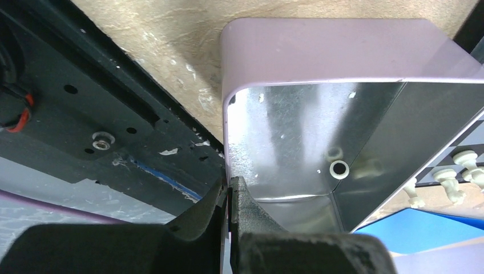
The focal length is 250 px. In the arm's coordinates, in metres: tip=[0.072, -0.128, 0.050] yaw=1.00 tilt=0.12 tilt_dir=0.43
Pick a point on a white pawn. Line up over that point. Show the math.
White pawn: at (444, 176)
Where the gripper would land: (228, 130)
Error right in the image ≈ 0.193 m
Error up in the image ≈ -0.060 m
Image right, in the arm's axes = (cos(yaw), sin(yaw)) = (cos(1.00), sin(1.00)) = (0.540, 0.841)
Image up, in the arm's axes = (-sin(yaw), cos(yaw)) = (-0.841, 0.540)
Move = error right × image right + error up × image up = 0.193 × (0.540, 0.841) + (-0.060) × (-0.841, 0.540) = (0.155, 0.130) m
Target = tip + move = (0.072, -0.128) + (0.155, 0.130) = (0.227, 0.002) m
Length of the move = √(0.155² + 0.130²) = 0.202 m
Already lined up (within 0.02 m)? 0.202 ≥ 0.02, so no
